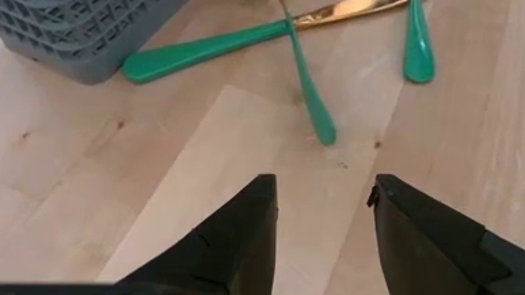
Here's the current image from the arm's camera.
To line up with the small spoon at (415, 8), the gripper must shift right.
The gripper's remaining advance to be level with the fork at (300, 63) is 15.8cm.
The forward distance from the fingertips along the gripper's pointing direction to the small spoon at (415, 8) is 19.2cm.
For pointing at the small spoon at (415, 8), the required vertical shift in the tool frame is up.
